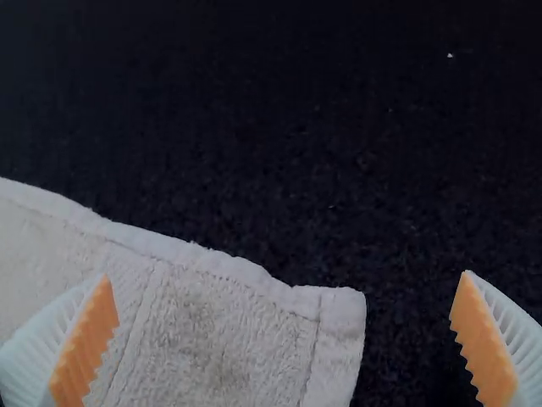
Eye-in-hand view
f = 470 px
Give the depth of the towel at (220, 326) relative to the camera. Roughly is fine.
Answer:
The depth of the towel at (220, 326) is 13 centimetres.
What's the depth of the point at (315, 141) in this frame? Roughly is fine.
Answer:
The camera sees the point at (315, 141) at a depth of 17 centimetres.
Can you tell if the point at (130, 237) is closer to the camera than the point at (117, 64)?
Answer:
Yep
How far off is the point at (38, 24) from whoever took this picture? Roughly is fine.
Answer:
Seen from the camera, the point at (38, 24) lies at a depth of 28 centimetres.
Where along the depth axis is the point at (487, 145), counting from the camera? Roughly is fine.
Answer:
The camera is separated from the point at (487, 145) by 16 centimetres.
